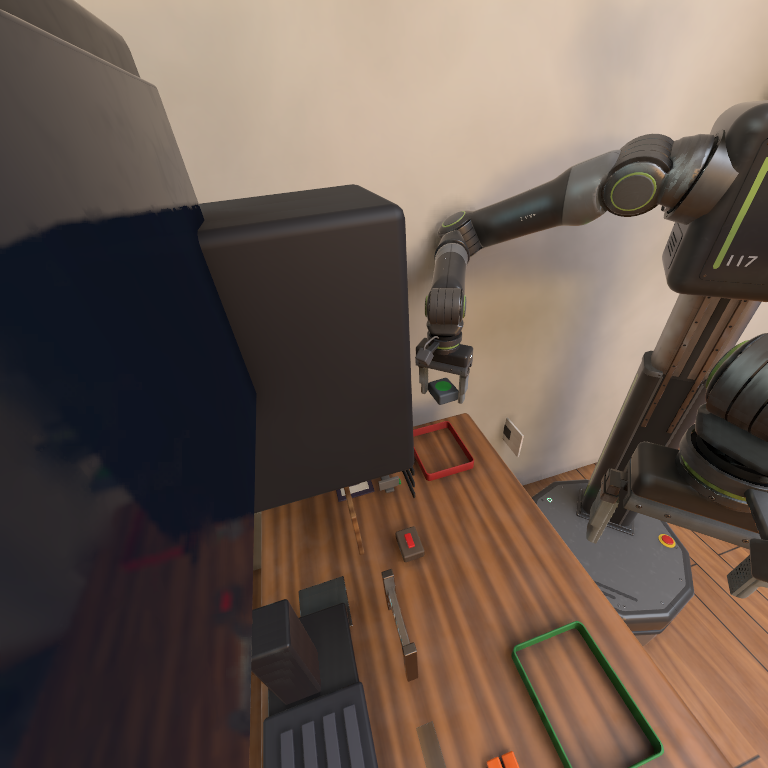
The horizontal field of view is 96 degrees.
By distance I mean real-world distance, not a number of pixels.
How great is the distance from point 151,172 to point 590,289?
4.013ft

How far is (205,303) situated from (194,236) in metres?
0.068

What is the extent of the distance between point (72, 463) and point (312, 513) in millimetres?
757

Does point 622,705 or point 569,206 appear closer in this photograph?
point 622,705

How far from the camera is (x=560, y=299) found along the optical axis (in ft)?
3.633

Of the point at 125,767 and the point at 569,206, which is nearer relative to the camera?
the point at 125,767

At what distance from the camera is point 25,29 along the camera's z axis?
5.22 inches

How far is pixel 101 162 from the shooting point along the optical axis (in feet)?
0.552

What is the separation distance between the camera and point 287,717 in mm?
500

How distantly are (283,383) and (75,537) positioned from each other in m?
0.333

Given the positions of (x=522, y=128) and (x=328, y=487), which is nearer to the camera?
(x=328, y=487)

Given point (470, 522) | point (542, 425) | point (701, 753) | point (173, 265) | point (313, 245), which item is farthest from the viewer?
point (542, 425)

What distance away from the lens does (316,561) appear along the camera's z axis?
714 millimetres

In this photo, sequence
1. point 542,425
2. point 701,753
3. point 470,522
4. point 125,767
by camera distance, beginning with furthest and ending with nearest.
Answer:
point 542,425
point 470,522
point 701,753
point 125,767

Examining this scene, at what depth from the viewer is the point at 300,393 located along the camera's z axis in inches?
17.44

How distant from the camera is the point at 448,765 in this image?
474 millimetres

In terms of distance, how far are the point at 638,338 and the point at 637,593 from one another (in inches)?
34.81

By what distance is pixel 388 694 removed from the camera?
21.20 inches

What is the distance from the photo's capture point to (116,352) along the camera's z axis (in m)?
0.142

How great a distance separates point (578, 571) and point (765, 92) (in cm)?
131.7

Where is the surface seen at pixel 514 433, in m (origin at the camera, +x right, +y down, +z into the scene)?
(0.507, 0.192, 1.336)

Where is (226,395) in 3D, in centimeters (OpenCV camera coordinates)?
(-13.3, 1.0, 29.0)

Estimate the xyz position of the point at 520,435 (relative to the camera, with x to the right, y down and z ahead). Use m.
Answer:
(0.514, 0.194, 1.296)
